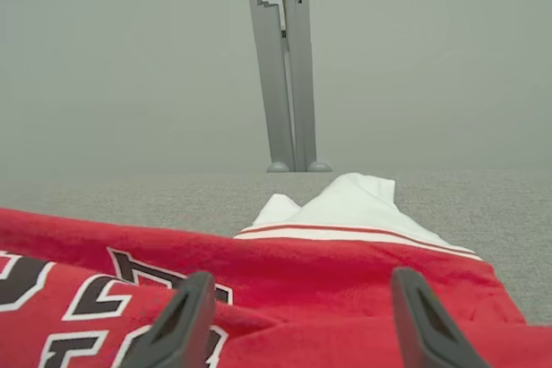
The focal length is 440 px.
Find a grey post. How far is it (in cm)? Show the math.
Location: (287, 45)
Endpoints: (256, 53), (311, 47)
Size in the image = sqrt((311 - 256)^2 + (53 - 47)^2) = 55 px
Real size: about 7.6 cm
Distance = focal length * real size / size in the image = 440 * 7.6 / 55 = 60.8 cm
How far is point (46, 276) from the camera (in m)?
0.176
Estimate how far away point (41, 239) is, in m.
0.230
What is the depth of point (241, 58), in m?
0.621
